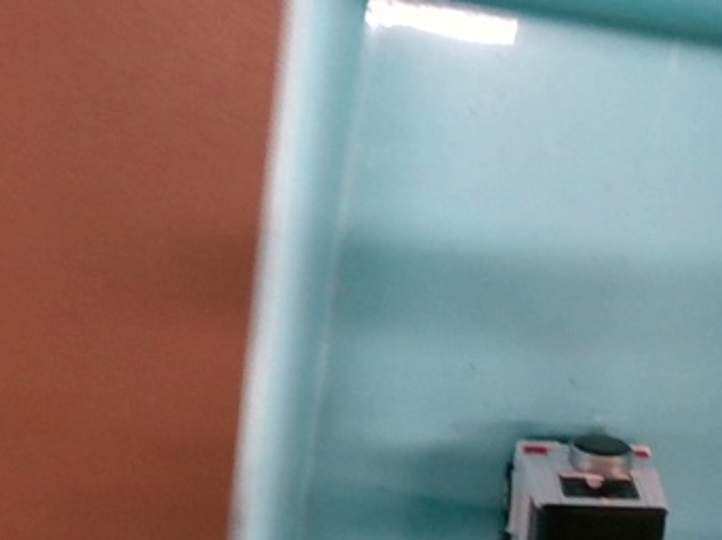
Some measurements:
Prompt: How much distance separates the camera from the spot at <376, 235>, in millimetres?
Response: 302 millimetres

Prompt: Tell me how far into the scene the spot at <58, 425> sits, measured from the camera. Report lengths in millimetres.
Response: 323 millimetres

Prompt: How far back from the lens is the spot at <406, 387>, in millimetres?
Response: 311 millimetres

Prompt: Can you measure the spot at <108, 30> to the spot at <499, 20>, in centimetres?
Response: 13.7 centimetres

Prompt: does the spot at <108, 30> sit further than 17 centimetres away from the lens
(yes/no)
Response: yes

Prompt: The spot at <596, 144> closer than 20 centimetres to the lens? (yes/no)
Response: no

